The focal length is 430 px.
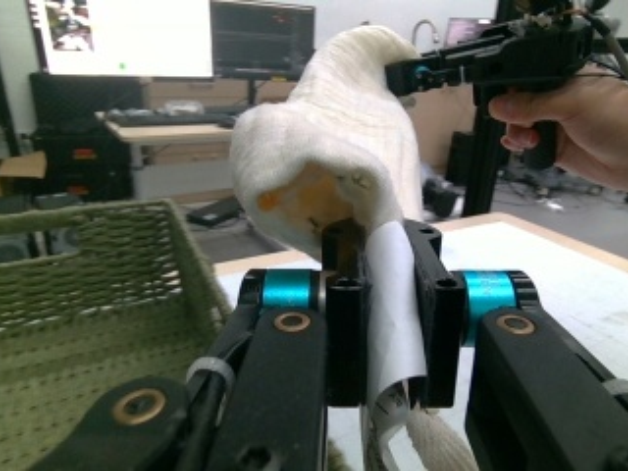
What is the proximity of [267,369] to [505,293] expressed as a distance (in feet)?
0.157

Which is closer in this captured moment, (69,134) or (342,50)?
(342,50)

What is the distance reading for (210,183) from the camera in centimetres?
209.3

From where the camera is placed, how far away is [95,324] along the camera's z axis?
439 millimetres

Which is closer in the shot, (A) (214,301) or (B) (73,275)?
(A) (214,301)

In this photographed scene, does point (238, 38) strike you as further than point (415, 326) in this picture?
Yes

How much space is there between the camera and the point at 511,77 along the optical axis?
0.281 metres

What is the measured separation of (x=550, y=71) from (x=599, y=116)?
0.146 ft

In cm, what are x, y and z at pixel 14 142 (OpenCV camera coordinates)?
(-172.6, -53.9, 253.7)

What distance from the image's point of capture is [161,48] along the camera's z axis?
1698 mm

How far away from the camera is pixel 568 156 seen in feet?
1.073

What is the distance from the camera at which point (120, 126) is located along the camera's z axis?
1586 millimetres

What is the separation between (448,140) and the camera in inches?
141.17

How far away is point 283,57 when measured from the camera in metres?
1.935

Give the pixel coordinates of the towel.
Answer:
(336,156)

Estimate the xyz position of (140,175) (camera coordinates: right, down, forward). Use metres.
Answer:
(-0.756, -0.262, 1.898)

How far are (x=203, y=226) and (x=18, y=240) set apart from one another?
108.2cm

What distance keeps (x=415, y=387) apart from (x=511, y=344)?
0.96 inches
